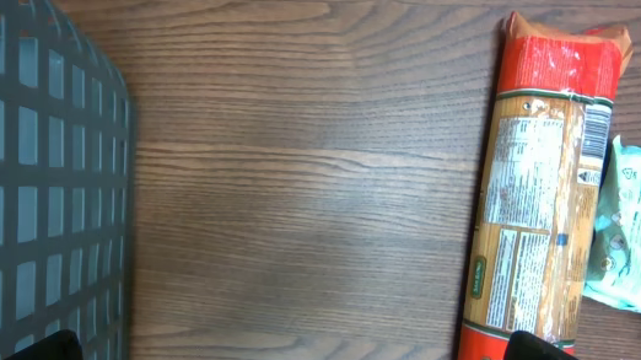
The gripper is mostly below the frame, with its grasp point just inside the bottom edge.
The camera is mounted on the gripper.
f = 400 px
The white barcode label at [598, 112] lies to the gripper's right.
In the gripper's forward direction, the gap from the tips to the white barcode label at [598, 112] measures 220mm.
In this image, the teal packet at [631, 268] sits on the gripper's right.
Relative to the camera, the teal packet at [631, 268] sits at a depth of 291mm.
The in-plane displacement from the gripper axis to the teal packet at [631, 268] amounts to 257mm to the right and 93mm down.
